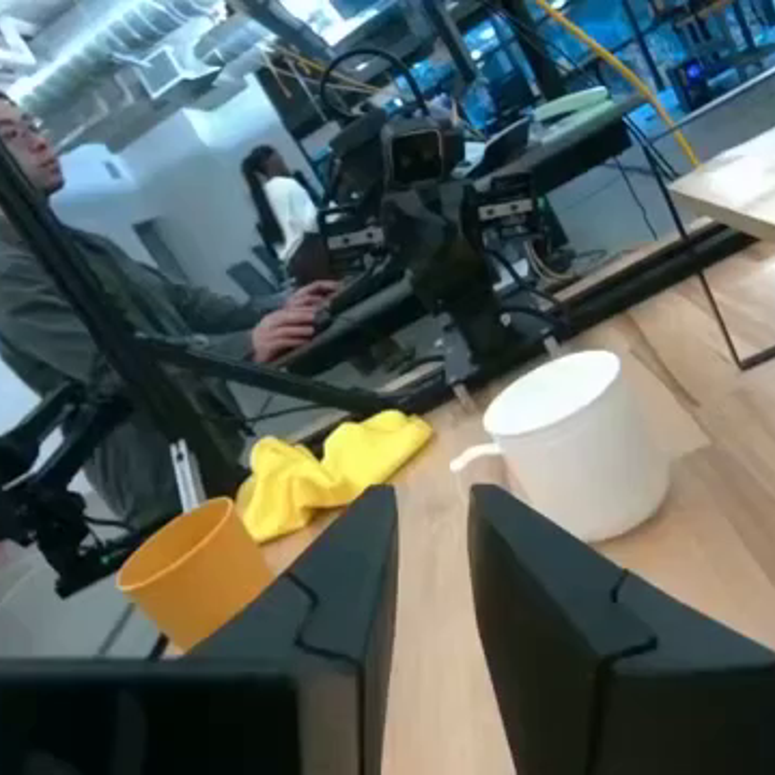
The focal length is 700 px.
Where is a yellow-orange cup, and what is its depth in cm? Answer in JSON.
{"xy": [192, 578], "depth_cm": 40.6}
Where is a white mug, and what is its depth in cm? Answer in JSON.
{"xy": [575, 444], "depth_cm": 38.5}
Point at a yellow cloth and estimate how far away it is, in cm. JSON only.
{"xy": [298, 485], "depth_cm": 67.5}
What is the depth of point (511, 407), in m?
0.42
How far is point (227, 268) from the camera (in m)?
4.84
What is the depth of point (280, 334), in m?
1.23
